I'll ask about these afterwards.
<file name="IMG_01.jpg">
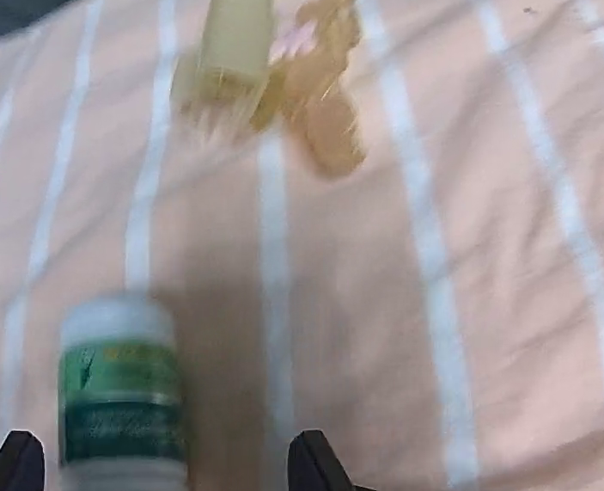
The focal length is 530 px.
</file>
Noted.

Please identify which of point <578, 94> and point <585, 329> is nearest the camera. point <585, 329>
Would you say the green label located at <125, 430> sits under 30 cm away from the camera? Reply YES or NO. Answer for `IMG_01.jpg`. YES
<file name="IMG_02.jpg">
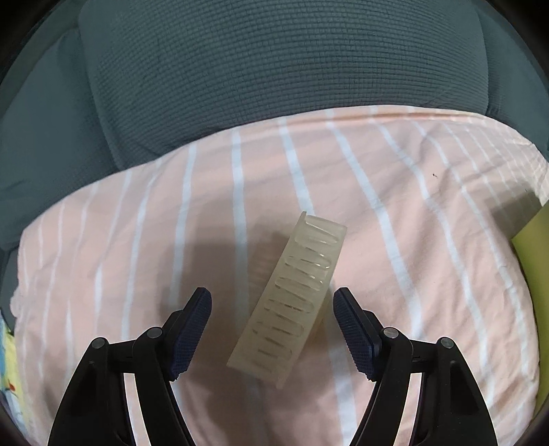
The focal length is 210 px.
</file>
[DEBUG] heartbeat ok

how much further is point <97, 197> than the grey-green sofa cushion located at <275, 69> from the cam 4.2 cm
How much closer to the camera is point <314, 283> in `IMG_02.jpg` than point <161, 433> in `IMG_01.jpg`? 4.8 cm
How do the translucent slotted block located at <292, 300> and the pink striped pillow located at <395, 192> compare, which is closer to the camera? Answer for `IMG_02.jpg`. the translucent slotted block
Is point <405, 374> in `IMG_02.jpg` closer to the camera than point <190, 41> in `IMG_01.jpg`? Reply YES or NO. YES
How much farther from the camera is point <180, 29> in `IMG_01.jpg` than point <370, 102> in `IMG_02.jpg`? 8.4 cm
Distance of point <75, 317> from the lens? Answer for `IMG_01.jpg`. 16.0 cm
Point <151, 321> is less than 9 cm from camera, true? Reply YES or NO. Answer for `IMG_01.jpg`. NO
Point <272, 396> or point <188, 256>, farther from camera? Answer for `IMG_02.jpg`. point <188, 256>
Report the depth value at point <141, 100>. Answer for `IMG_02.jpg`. 18.5 cm
